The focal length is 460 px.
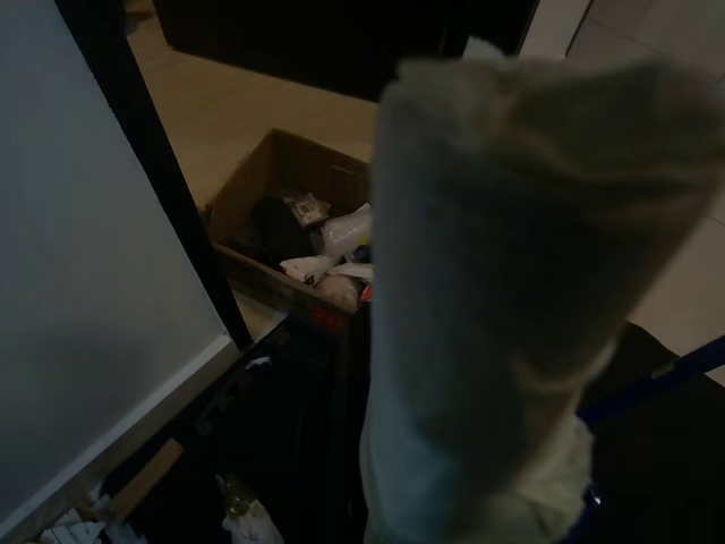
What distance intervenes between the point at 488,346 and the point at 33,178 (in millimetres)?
414

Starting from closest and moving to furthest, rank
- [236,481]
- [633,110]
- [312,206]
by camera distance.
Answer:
[633,110] < [236,481] < [312,206]

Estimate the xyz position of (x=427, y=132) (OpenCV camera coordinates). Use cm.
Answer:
(1.0, -2.3, 7.5)

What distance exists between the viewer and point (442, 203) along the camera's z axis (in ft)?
0.253

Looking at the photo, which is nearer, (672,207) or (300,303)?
(672,207)

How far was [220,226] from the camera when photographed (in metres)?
0.877

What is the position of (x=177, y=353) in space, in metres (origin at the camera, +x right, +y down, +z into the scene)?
(-0.289, 0.125, 0.715)

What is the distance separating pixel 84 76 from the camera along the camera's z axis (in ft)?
1.132

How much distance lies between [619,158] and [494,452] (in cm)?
5.0

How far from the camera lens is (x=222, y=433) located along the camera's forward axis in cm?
78.9

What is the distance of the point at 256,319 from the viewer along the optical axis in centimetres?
90.6

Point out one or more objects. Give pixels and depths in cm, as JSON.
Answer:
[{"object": "thick pale padded brush handle", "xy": [510, 283], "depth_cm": 7.8}]

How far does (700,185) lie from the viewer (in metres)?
0.070

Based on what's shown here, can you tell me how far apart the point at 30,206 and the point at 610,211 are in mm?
445

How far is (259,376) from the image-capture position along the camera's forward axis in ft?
2.762

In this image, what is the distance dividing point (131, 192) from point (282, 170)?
1.874ft

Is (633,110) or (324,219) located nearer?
(633,110)

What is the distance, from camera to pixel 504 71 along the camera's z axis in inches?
2.76
